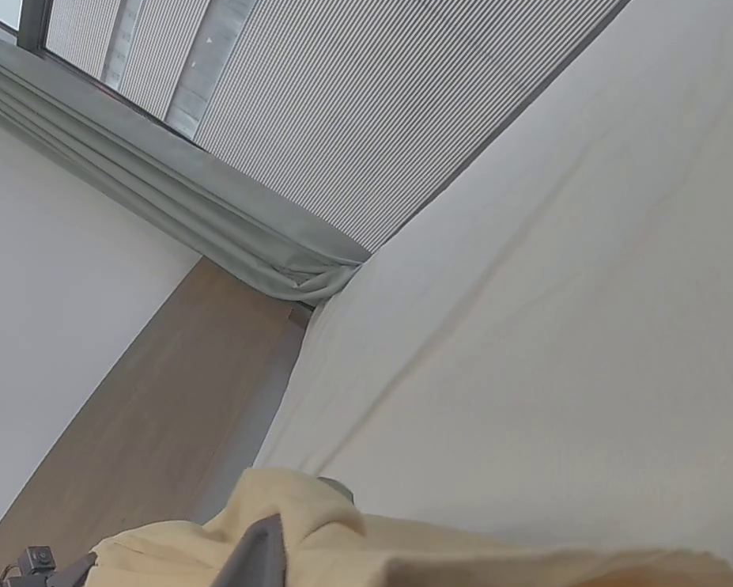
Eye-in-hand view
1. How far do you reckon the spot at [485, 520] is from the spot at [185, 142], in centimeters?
Straight line: 134.2cm.
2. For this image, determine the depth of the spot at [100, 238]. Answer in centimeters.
125.5cm or so.
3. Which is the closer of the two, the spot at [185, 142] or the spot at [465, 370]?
Looks like the spot at [465, 370].
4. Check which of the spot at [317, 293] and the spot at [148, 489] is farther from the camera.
The spot at [317, 293] is further.
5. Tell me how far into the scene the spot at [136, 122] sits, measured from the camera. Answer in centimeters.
118.0cm, roughly.
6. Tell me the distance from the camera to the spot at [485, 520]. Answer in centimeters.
37.7cm.
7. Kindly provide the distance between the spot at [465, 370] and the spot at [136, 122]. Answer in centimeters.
My estimate is 128.6cm.
